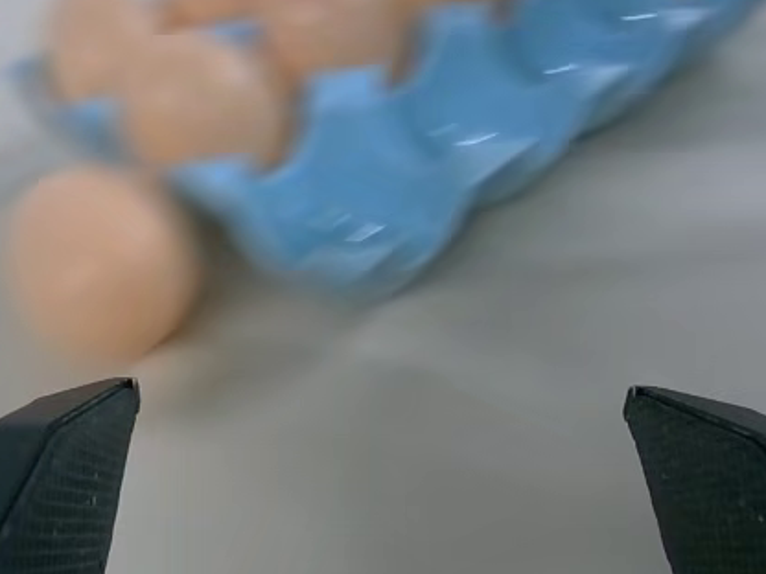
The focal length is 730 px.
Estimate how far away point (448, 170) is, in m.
0.179
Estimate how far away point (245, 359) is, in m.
0.163
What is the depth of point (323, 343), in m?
0.165
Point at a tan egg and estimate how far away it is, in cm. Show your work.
Pixel: (199, 100)
Edges: (122, 101), (286, 101)
Span in pixels = 286 - 122 = 164 px
True span ≈ 3.9 cm
Depth = focal length * true span / span in pixels = 730 * 3.9 / 164 = 17.4 cm
